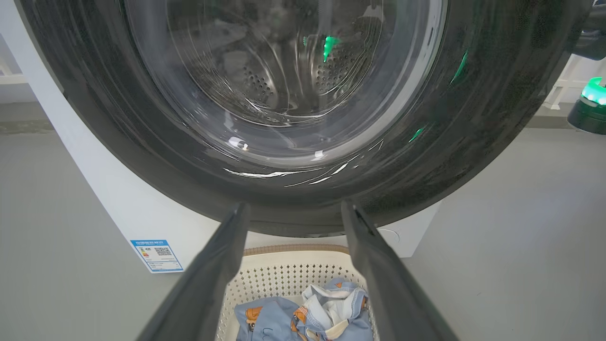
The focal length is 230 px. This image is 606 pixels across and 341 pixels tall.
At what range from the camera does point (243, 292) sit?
0.421m

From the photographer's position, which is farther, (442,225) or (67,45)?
(442,225)

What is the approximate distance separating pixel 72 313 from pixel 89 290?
4.7 cm

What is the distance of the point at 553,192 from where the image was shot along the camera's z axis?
73.3 centimetres

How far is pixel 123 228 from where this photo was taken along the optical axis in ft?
1.274

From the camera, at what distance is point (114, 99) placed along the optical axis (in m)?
0.247

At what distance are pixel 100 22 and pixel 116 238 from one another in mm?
538

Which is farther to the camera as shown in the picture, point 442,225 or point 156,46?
point 442,225

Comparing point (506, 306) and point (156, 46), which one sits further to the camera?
point (506, 306)

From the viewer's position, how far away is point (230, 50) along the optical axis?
0.283 meters

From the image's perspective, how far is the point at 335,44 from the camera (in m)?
0.285

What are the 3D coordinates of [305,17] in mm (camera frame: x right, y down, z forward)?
(4, -171, 265)

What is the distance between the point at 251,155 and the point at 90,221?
58.7 cm

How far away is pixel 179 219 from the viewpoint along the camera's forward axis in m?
0.385

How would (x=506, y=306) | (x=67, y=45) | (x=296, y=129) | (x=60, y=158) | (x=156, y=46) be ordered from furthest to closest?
(x=60, y=158) > (x=506, y=306) > (x=296, y=129) > (x=156, y=46) > (x=67, y=45)

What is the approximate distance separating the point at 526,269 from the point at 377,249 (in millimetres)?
686

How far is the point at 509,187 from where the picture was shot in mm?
751

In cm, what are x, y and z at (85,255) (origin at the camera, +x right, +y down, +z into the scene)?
(-50.1, 20.6, 52.0)

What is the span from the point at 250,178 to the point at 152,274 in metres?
0.367

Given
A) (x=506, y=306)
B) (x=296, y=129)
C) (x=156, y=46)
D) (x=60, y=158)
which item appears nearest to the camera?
(x=156, y=46)

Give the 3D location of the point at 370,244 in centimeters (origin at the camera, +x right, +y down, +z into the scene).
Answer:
(2.5, 2.8, 8.5)

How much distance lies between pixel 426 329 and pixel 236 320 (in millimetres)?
430

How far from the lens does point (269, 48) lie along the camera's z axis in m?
0.286
